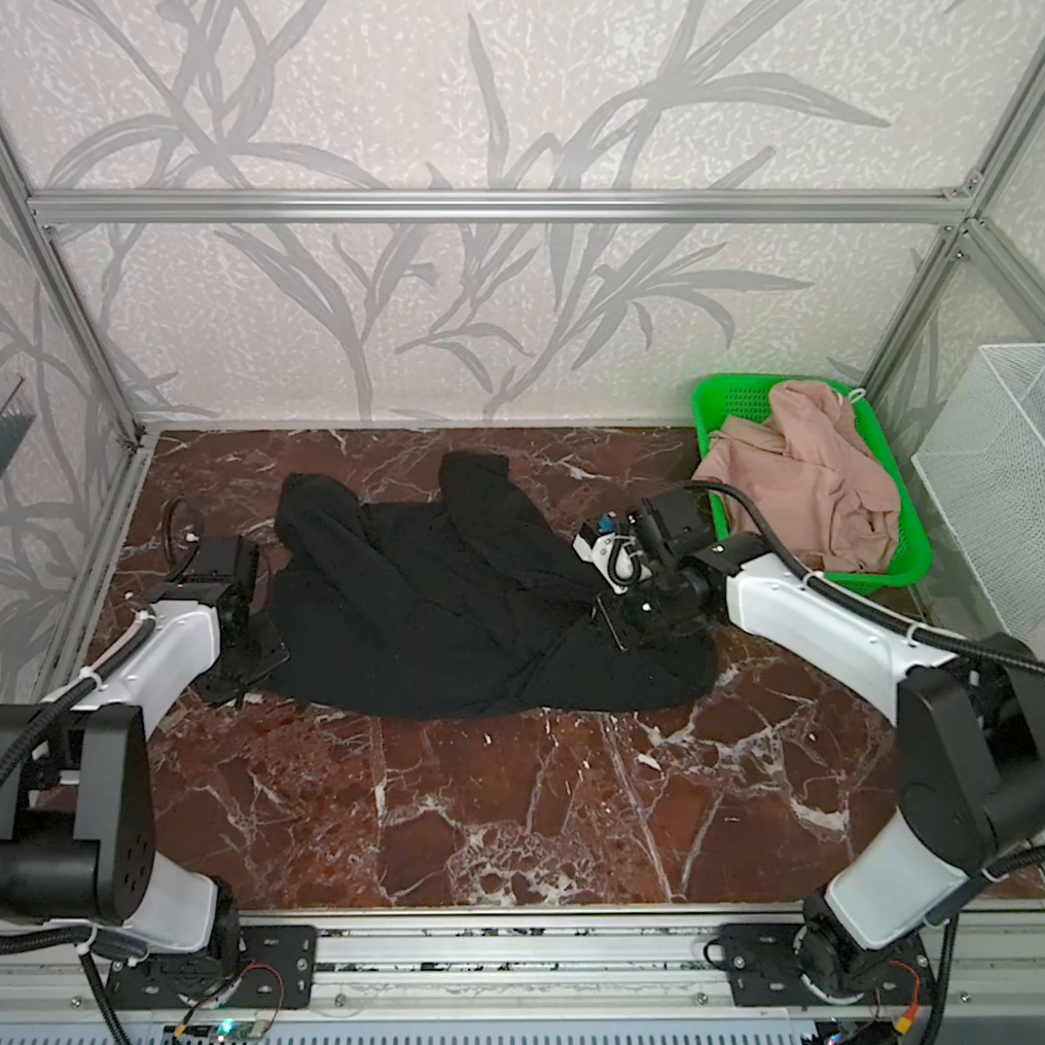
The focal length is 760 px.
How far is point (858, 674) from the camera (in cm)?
54.0
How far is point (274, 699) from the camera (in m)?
0.938
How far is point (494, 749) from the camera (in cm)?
90.2
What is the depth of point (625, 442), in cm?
122.6
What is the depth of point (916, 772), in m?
0.488
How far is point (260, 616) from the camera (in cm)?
85.6
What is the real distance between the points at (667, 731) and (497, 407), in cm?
58.4
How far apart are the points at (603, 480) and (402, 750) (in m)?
0.516
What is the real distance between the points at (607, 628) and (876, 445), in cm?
56.8
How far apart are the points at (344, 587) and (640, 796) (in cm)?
45.0
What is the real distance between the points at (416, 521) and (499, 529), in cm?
12.0
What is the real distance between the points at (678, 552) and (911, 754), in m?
0.276
